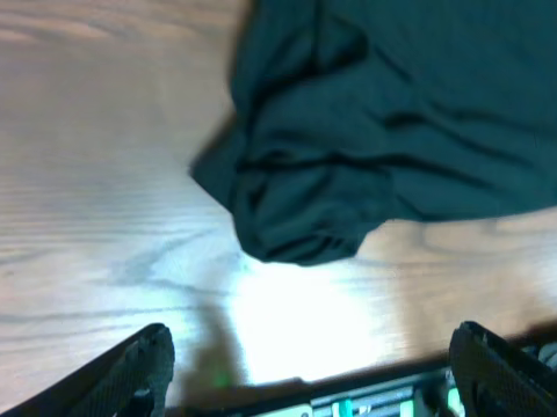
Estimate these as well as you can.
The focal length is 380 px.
[request] What is the distance between the camera and pixel (543, 144)?
[reply] ~412 mm
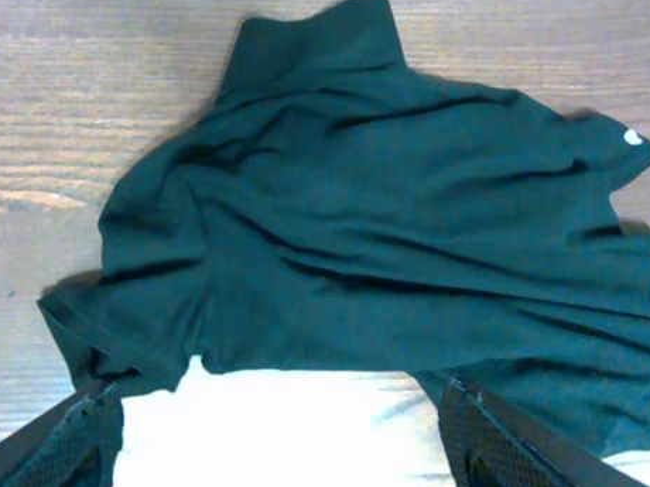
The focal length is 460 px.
[request] What is the distance between the camera and pixel (180, 308)?
[reply] ~336 mm
